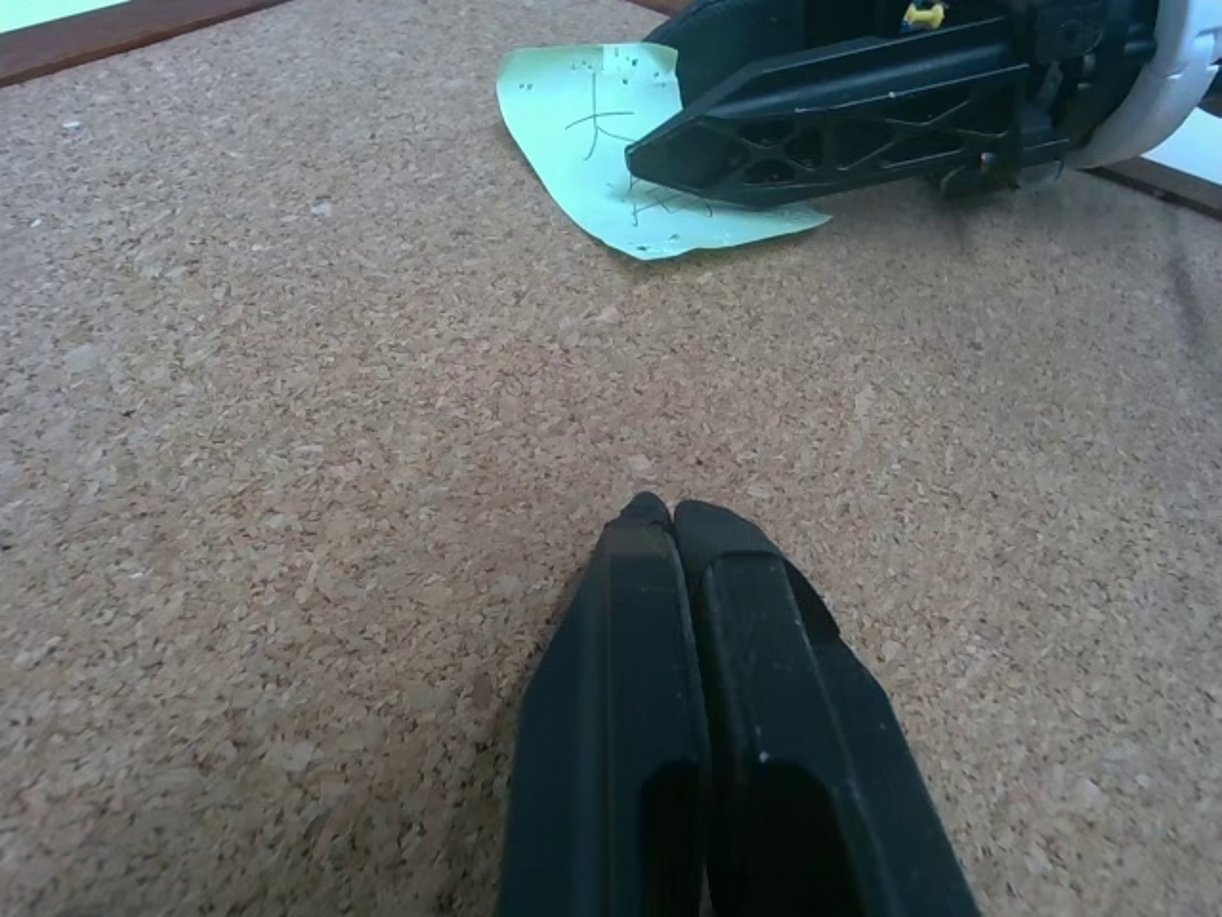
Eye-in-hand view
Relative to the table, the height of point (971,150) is 2cm.
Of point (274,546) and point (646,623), point (646,623) is higher.
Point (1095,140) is 3cm above the table.
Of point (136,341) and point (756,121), point (136,341) is lower.
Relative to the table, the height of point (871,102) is 3cm.
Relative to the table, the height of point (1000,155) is 2cm.
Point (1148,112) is 4cm above the table.
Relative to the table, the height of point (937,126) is 3cm.
